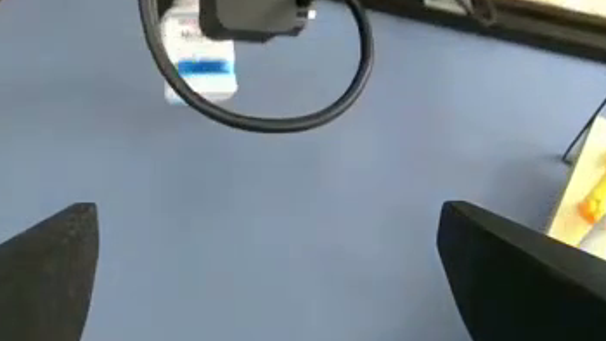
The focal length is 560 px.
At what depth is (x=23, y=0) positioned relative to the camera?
1.589 feet

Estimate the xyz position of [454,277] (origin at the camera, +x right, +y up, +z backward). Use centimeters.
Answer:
(2.7, -1.9, -10.8)

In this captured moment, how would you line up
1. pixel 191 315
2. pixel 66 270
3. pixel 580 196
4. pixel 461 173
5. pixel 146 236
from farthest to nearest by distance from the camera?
pixel 461 173 > pixel 580 196 > pixel 146 236 > pixel 191 315 > pixel 66 270

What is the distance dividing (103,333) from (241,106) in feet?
0.69

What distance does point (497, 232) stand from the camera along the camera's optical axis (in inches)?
3.77

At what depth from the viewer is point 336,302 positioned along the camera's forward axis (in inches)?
13.37

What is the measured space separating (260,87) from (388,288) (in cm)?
19.8

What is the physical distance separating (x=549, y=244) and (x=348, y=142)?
0.35 meters

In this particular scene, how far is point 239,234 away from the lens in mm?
358

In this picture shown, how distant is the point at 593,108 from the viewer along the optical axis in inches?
21.24

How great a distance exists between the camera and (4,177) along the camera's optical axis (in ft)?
1.13

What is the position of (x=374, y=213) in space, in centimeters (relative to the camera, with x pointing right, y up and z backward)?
(4.7, -2.9, -39.5)

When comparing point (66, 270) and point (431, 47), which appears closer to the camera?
point (66, 270)

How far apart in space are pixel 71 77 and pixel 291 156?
18.6 cm

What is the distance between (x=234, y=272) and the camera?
33.7cm

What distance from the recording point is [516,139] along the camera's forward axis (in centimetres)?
48.5

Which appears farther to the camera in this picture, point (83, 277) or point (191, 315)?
point (191, 315)

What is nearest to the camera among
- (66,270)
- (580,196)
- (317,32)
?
(66,270)

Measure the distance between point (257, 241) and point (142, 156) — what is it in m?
0.10

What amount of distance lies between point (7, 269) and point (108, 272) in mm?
260

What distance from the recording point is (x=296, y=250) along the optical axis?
0.36 meters

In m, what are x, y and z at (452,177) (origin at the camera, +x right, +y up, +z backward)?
(0.109, -0.004, -0.437)

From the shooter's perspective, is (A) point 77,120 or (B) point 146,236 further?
(A) point 77,120
